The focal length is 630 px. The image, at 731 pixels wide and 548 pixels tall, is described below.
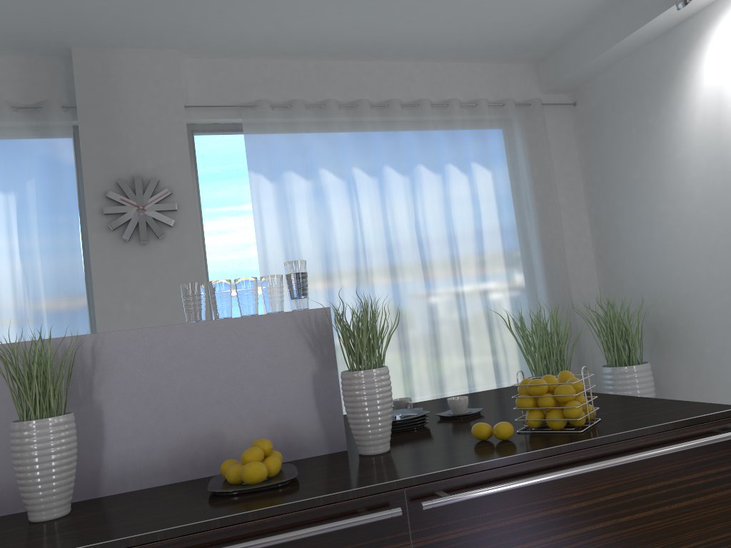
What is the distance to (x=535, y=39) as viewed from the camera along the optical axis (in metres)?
5.47

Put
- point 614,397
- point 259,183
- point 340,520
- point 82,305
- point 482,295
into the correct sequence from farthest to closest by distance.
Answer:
point 482,295 → point 259,183 → point 82,305 → point 614,397 → point 340,520

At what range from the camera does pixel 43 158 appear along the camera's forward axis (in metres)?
4.52

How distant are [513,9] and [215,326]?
13.2 feet

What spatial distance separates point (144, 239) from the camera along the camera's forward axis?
14.9 feet

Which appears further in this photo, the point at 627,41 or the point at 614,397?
the point at 627,41

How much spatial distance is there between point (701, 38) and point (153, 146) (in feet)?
13.5

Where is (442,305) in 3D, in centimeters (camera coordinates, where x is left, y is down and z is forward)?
(-66, 26, 536)

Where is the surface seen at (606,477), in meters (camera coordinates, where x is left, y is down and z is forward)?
(-0.64, 0.54, 1.68)

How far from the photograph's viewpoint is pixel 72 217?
14.8ft

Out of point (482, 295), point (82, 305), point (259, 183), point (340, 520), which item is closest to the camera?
point (340, 520)

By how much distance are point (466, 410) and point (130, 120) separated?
11.5ft

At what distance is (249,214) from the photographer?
16.8 ft

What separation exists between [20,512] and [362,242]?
3744 mm

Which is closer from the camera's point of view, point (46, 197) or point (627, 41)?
point (46, 197)

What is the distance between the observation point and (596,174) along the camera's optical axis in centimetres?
583

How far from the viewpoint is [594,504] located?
1.66 m

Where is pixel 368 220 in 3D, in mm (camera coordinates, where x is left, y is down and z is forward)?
(-27, -446, 5235)

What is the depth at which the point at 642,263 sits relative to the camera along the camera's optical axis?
5.40 metres

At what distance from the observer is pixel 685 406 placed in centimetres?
198

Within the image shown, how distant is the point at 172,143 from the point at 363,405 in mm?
3523

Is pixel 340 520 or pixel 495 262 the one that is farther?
pixel 495 262

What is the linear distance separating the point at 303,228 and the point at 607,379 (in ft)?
9.06
